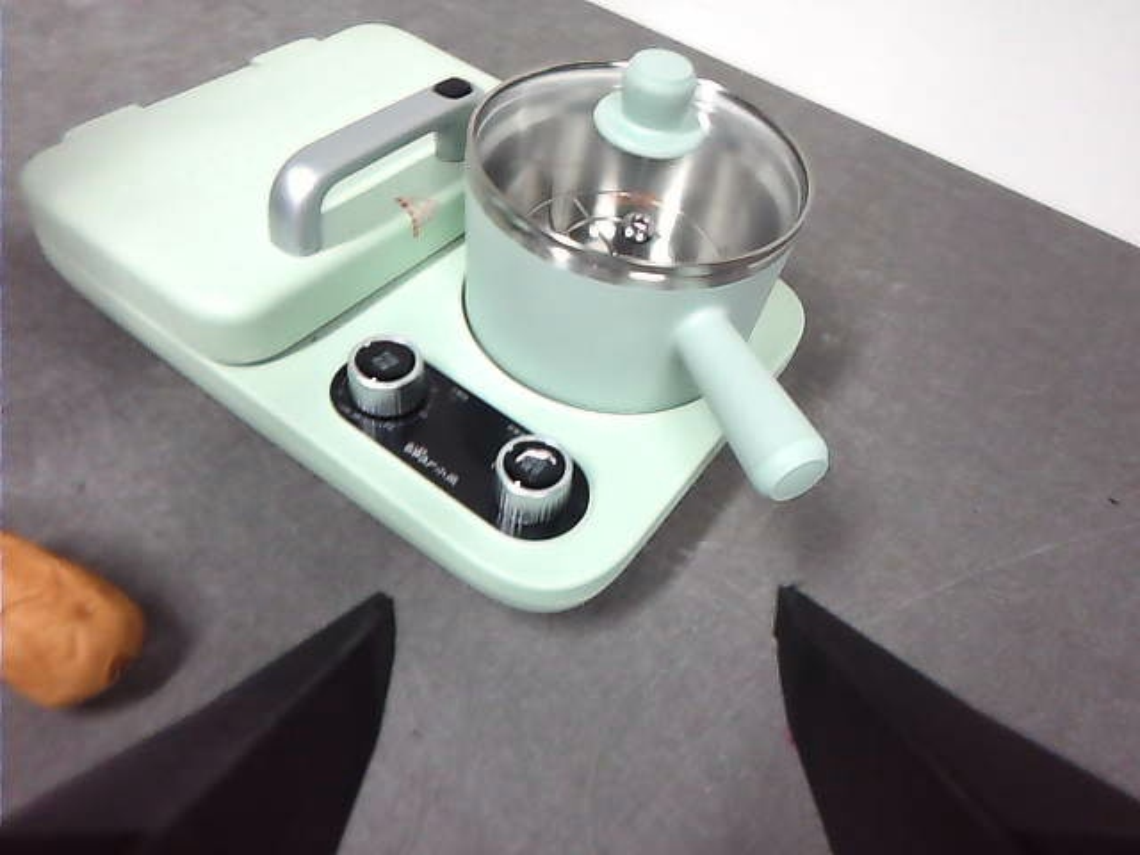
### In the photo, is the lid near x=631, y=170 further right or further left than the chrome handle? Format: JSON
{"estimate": "right"}

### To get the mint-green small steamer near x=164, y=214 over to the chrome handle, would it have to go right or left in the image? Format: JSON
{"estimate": "right"}

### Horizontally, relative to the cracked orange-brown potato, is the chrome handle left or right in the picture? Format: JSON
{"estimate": "right"}

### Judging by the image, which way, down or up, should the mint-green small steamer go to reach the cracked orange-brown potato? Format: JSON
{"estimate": "down"}

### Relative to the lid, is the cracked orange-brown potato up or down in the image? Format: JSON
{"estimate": "down"}

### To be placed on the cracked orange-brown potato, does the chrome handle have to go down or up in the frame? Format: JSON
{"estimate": "down"}

